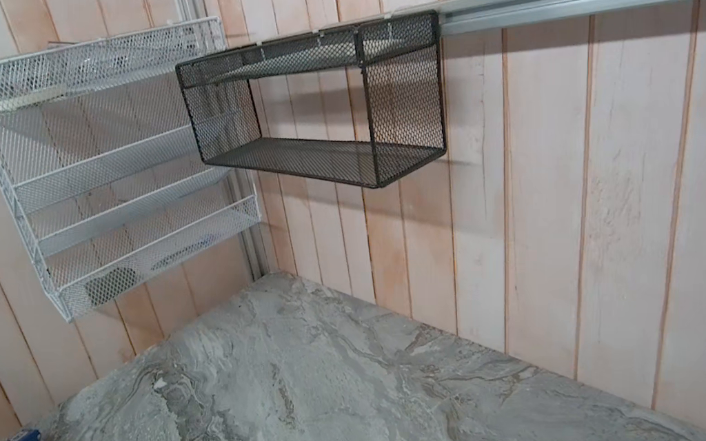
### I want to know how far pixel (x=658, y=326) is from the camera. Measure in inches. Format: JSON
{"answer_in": 18.6}

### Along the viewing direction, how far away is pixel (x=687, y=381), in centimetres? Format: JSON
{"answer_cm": 47.0}

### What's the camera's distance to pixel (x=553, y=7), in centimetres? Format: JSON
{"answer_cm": 38.9}

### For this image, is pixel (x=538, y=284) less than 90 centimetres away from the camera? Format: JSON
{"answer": true}

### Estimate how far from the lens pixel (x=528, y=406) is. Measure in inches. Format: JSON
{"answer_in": 20.4}

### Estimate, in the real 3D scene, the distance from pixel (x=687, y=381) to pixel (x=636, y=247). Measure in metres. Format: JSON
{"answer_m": 0.129}

